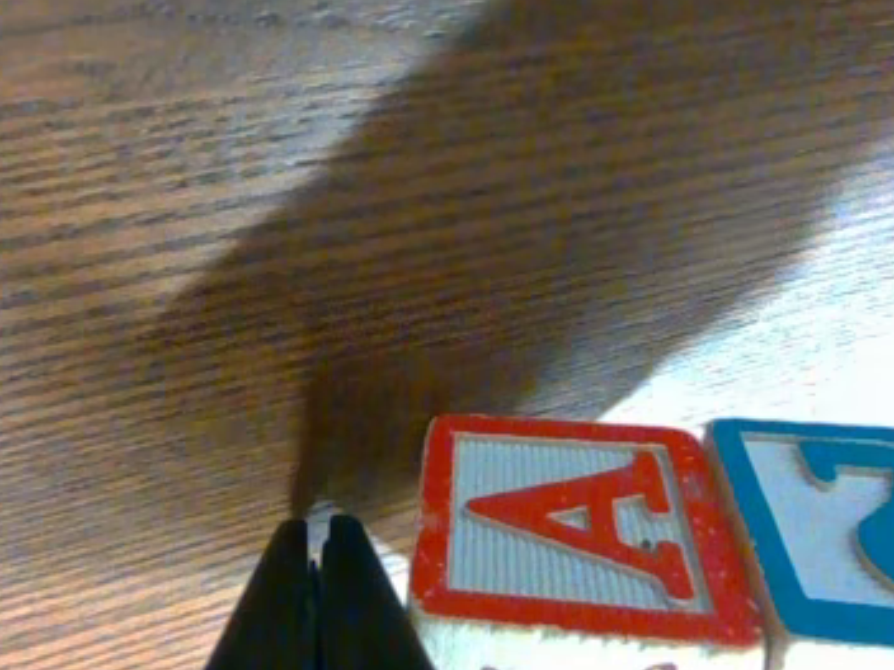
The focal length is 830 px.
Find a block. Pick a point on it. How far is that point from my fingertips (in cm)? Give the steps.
Where the fingertips would meet: pixel (321, 562), depth ≈ 9.5 cm
Block: pixel (577, 607), depth ≈ 7.1 cm
Ahead = object depth − fingertip depth = 7.1 − 9.5 = -2.4 cm
Right of the fingertips ≈ 2.2 cm
Down from the fingertips ≈ -0.5 cm
Distance = √(ahead² + right² + down²) = √((-2.4)² + 2.2² + (-0.5)²) = 3.3 cm
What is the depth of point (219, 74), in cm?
6.9
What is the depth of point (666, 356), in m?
0.106
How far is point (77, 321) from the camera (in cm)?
7.7
